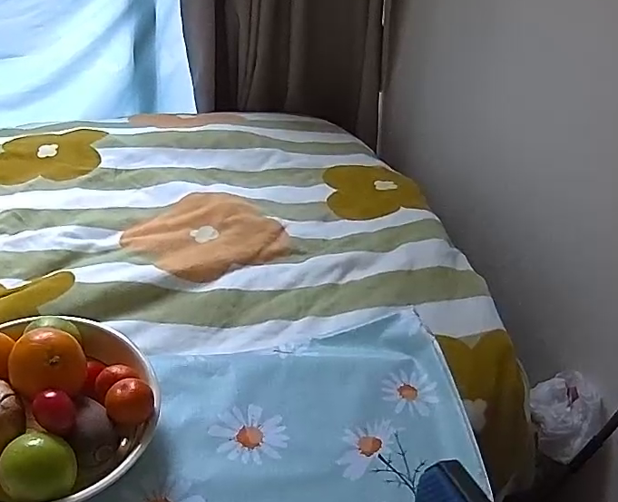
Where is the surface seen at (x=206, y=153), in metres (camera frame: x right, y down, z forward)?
(-0.222, -0.218, 1.216)

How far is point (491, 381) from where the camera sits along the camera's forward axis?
0.746 meters

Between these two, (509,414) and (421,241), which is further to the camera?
(421,241)

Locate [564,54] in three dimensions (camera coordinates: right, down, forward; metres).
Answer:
(0.469, -0.349, 0.880)

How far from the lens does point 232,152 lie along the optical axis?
4.069ft

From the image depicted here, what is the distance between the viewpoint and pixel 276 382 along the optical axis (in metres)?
0.478

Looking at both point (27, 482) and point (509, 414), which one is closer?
point (27, 482)

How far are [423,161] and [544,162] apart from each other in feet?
1.508

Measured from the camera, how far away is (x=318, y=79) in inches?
61.97

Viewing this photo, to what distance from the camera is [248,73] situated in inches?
60.28

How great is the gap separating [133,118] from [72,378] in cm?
111.1

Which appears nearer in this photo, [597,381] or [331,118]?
[597,381]

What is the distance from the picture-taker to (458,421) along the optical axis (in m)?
0.453

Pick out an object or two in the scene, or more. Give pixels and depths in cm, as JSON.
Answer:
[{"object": "white bowl", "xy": [130, 450], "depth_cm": 37.8}, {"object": "green apple", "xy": [36, 467], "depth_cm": 31.0}, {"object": "bed", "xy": [39, 234], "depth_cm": 91.7}, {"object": "blue cloth", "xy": [3, 26], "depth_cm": 134.6}]

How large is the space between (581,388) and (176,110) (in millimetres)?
1372

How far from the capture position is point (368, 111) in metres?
1.582

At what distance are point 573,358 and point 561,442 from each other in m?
0.160

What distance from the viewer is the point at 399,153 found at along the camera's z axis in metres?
1.517
